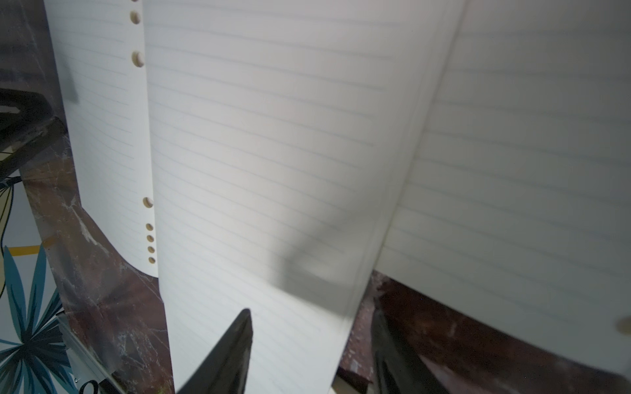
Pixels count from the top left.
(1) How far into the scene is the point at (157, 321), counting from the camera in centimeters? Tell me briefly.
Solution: Seen from the camera, the point at (157, 321) lies at a depth of 21.3 cm.
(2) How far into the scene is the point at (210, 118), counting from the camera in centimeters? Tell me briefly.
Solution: Seen from the camera, the point at (210, 118) lies at a depth of 10.2 cm.
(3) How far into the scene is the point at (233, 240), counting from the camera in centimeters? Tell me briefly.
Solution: Seen from the camera, the point at (233, 240) lies at a depth of 12.1 cm.
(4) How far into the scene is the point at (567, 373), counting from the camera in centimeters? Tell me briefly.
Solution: Seen from the camera, the point at (567, 373) lies at a depth of 6.9 cm.
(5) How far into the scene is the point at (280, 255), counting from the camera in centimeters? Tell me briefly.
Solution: Seen from the camera, the point at (280, 255) lies at a depth of 11.0 cm.
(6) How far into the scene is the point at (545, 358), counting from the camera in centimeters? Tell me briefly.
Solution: Seen from the camera, the point at (545, 358) lies at a depth of 7.0 cm.
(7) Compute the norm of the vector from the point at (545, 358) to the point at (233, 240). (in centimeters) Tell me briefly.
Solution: The distance from the point at (545, 358) to the point at (233, 240) is 13.0 cm.
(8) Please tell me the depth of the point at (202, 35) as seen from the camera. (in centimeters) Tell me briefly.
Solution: In camera coordinates, the point at (202, 35) has a depth of 9.2 cm.
